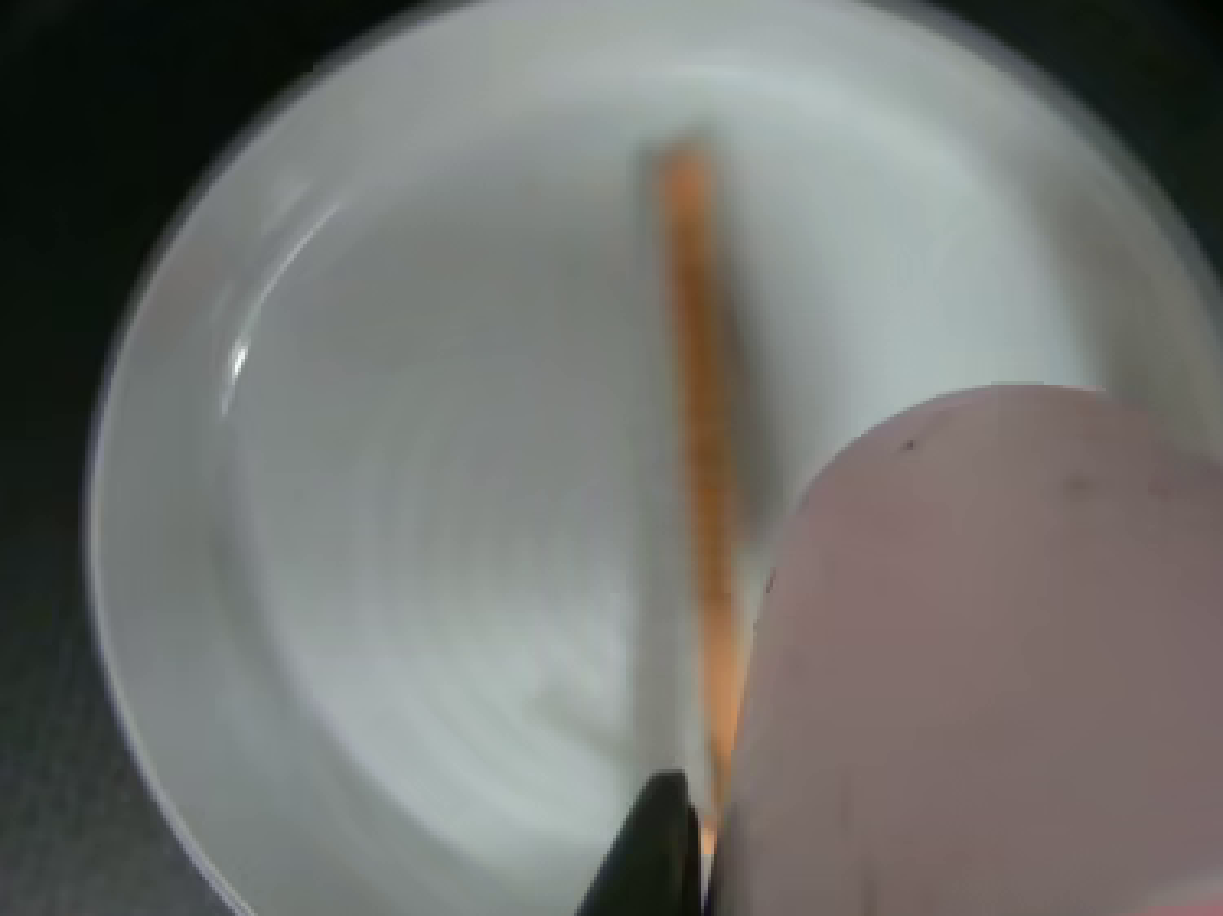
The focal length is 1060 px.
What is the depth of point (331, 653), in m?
0.19
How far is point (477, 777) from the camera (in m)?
0.20
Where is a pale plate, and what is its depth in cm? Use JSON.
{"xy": [386, 542], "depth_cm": 18.8}
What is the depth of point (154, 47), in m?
0.18
